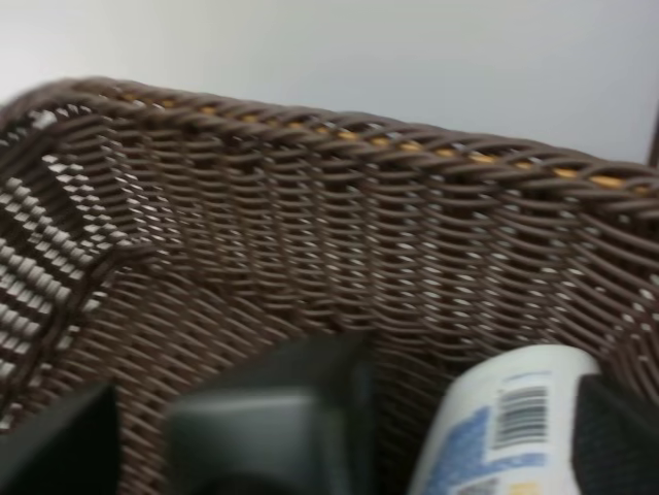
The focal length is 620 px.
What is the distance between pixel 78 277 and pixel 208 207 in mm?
84

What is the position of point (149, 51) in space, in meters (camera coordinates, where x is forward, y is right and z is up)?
(0.301, -0.085, 0.096)

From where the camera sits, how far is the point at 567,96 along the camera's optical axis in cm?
21.0

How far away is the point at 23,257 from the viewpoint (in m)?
0.277

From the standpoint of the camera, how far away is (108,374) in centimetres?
27.9

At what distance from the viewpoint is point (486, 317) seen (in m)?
0.225

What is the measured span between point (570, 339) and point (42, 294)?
0.738 feet

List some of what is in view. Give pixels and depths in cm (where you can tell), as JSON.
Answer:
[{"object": "black bottle", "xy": [273, 429]}, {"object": "white bottle", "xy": [505, 423], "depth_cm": 16.9}]

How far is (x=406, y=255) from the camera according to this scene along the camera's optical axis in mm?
225

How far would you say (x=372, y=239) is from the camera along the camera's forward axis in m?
0.228

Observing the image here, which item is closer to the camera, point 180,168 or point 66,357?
point 180,168

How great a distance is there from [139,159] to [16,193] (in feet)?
0.184

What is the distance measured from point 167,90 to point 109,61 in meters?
0.101

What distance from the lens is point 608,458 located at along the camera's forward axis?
0.346 ft

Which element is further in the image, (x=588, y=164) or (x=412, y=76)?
(x=412, y=76)

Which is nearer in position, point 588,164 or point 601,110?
point 588,164

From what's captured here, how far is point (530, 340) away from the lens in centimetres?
21.9

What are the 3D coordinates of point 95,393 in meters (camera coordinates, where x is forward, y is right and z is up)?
(0.109, -0.041, -0.025)
